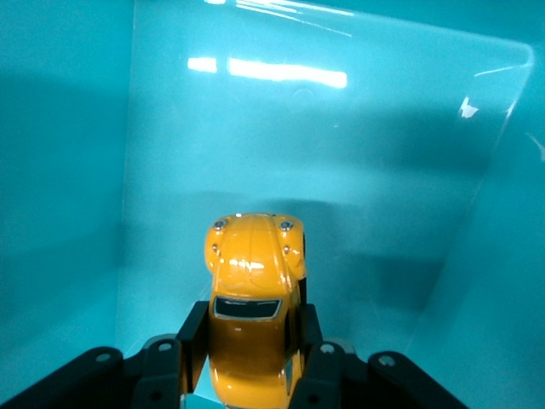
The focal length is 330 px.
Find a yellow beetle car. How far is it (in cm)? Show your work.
Location: (254, 250)
Opposite edges: (209, 311), (297, 311)
Size in the image = 297 - 209 = 88 px
Physical size ~ 3.8 cm
Depth = focal length * physical size / size in the image = 330 * 3.8 / 88 = 14.2 cm
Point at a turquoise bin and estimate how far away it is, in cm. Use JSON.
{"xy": [383, 123], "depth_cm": 19.0}
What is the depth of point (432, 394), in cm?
9.3
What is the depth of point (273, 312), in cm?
13.5
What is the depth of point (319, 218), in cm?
21.5
